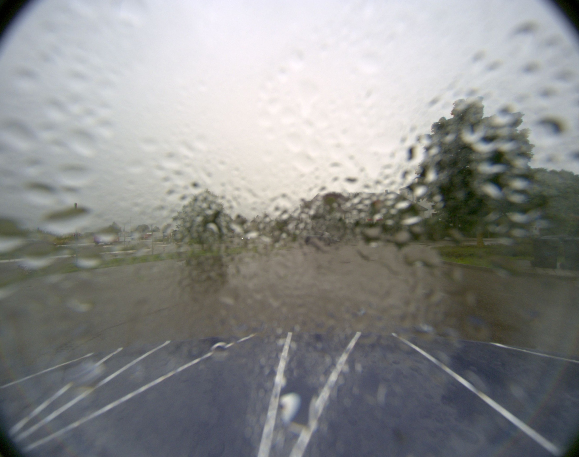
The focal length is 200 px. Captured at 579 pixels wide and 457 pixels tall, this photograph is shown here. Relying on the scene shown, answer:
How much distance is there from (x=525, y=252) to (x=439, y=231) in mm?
23647

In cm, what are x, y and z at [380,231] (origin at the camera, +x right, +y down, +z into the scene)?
(1402, 17, 3178)

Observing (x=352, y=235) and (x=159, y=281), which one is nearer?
(x=159, y=281)

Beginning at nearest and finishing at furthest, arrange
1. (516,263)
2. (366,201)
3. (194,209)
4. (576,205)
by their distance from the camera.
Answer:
(516,263), (194,209), (576,205), (366,201)

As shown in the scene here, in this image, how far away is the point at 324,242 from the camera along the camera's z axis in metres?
22.6

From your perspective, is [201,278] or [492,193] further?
[492,193]

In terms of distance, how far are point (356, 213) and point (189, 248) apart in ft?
141

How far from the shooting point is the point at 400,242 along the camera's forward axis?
1216 inches

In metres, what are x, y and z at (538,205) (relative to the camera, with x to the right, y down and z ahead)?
(20.14, -2.04, 16.53)

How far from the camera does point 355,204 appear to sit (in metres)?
59.4

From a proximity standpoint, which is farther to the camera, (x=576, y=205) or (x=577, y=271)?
(x=576, y=205)

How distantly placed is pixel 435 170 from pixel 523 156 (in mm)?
2810

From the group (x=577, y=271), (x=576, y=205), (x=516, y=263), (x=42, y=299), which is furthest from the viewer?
(x=576, y=205)

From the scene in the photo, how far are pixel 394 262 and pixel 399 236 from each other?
80.6 feet

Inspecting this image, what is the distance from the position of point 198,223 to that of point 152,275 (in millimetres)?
9241

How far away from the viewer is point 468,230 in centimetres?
1014

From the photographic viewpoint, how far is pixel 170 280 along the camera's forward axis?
7.02 meters

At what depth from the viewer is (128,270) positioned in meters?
8.82

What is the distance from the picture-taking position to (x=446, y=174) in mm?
11336

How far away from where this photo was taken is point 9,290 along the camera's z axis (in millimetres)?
6016

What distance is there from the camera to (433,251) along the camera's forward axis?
10.3 metres

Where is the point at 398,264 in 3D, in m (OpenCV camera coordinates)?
(4.60, 1.47, 8.71)

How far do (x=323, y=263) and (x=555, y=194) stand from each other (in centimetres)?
2035
